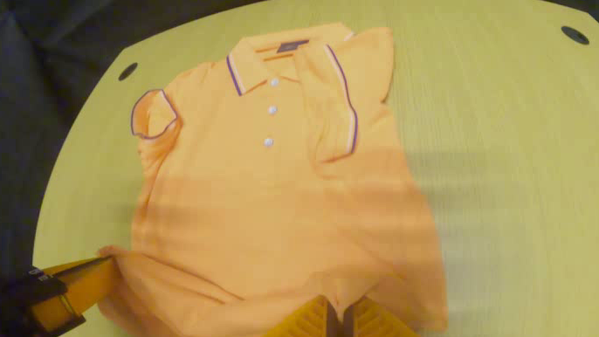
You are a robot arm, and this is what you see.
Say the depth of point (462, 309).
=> 156 millimeters
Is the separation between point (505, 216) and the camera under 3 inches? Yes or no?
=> no
